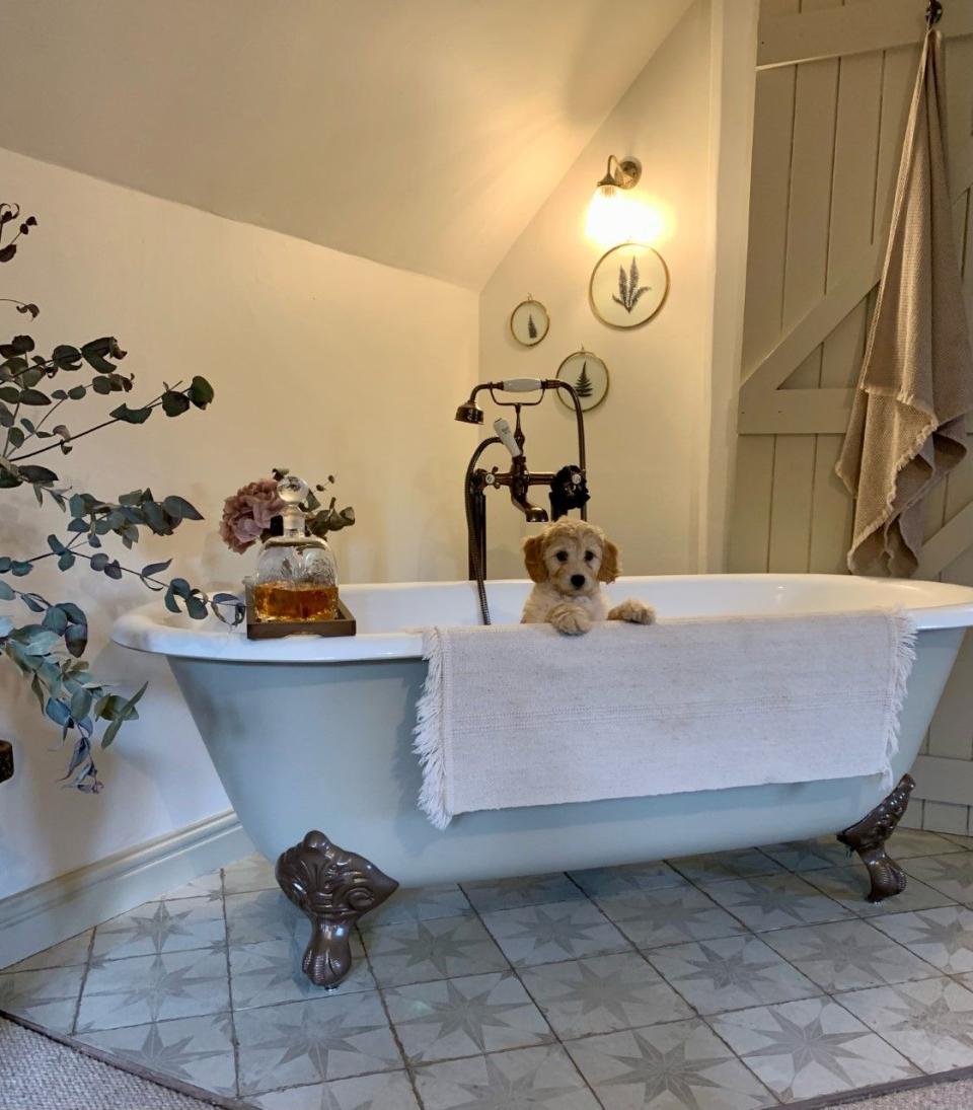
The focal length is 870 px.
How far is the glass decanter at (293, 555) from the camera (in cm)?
155.9
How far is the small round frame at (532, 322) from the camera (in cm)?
288.1
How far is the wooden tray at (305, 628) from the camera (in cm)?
142.8
